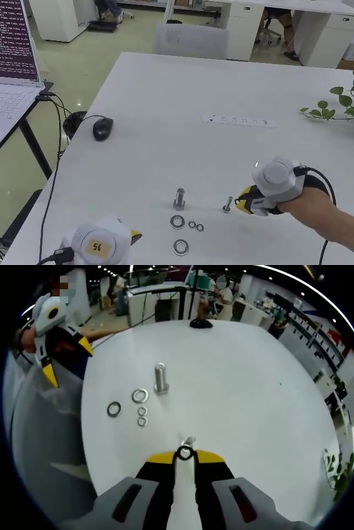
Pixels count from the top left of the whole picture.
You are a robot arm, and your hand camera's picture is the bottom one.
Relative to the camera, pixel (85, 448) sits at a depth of 16.3 cm.
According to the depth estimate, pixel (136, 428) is 20.0 cm from the camera.
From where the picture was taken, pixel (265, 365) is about 35.0 cm away.
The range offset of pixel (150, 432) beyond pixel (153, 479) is 13.8 cm.
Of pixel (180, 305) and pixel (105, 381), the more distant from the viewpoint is pixel (180, 305).
